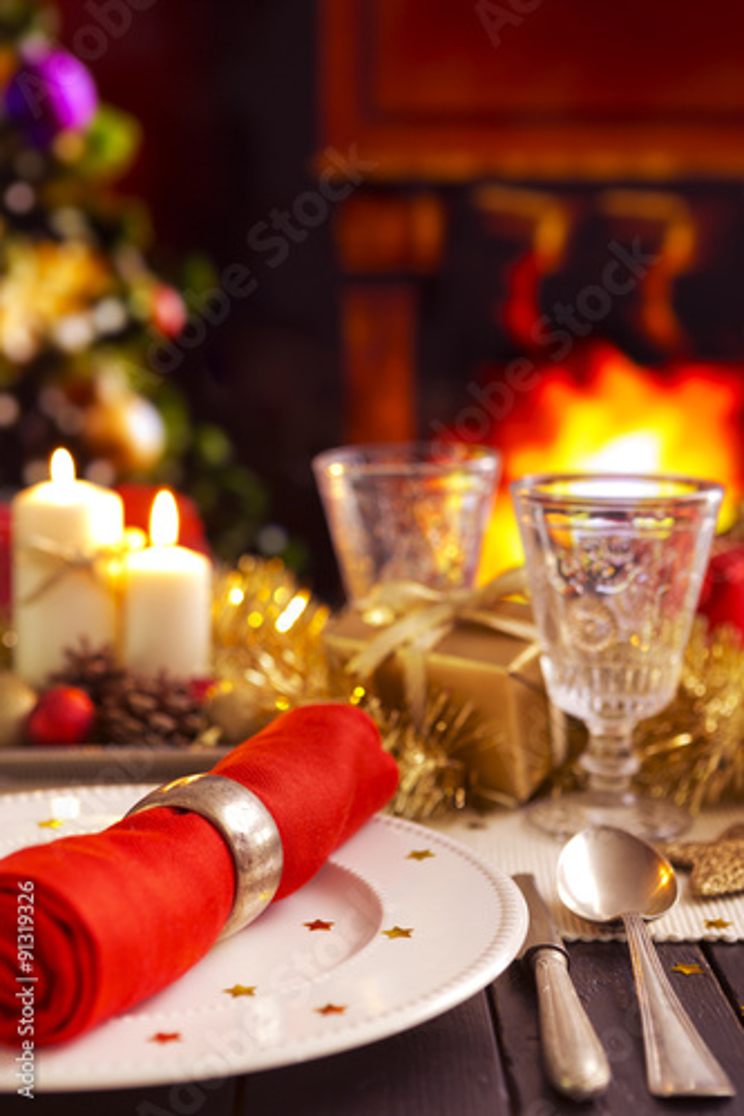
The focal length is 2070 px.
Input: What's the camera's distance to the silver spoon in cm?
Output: The camera's distance to the silver spoon comes out to 103.3 cm.
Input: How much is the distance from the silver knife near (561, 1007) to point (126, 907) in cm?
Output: In the real scene, the silver knife near (561, 1007) and point (126, 907) are separated by 19.9 cm, point to point.
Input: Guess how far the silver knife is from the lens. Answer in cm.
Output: Looking through the camera, the silver knife is about 91.9 cm away.
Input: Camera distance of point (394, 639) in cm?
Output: From where the picture was taken, point (394, 639) is about 119.7 cm away.
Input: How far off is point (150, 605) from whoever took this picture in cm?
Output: From the lens, point (150, 605) is about 133.1 cm away.
